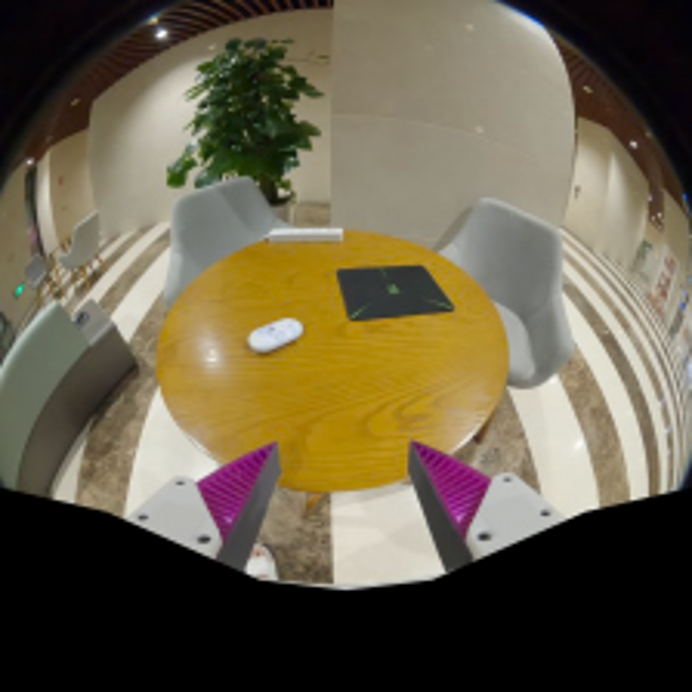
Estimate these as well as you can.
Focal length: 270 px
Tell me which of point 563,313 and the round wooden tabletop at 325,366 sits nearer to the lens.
the round wooden tabletop at 325,366

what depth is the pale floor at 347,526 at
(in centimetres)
89.6 centimetres

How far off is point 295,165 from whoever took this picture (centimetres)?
129.1 centimetres

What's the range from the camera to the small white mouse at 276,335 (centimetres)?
48.4 centimetres

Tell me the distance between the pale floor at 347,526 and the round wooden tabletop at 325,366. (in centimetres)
80.7 centimetres

